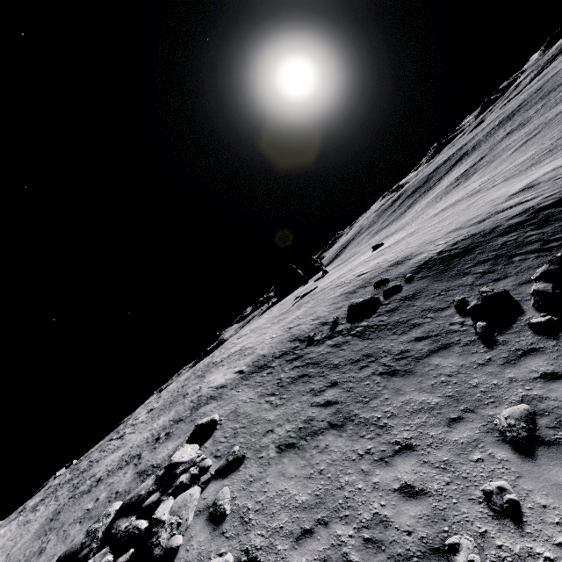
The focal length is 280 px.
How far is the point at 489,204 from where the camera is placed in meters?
20.8

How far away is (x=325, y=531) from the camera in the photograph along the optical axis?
5828mm

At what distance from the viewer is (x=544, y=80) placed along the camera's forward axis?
232ft

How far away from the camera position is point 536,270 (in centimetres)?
1030

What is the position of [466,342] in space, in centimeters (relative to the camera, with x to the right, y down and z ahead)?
(593, 195, 897)

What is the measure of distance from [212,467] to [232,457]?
0.90 m

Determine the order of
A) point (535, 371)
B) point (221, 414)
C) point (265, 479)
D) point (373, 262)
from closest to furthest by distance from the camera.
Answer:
point (535, 371), point (265, 479), point (221, 414), point (373, 262)

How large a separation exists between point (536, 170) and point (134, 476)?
32139mm

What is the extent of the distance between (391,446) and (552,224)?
41.9 feet

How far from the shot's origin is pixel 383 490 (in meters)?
6.01

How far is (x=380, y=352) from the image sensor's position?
11047 mm

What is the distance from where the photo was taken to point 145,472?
1195cm

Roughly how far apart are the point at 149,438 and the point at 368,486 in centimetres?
1524

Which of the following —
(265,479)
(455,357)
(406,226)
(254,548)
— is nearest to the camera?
(254,548)

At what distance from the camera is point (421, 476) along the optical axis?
19.3 ft

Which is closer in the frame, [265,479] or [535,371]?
[535,371]

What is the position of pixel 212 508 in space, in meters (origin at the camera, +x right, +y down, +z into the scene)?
(-1.94, 6.40, 7.89)

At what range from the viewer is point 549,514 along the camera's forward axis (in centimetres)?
434

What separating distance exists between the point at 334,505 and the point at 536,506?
3676mm

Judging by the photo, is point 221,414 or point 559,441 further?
point 221,414

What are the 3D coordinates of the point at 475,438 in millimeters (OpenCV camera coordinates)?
(4164, 3374, 6016)

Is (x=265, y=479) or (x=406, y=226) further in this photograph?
(x=406, y=226)

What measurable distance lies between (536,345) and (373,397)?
454 centimetres
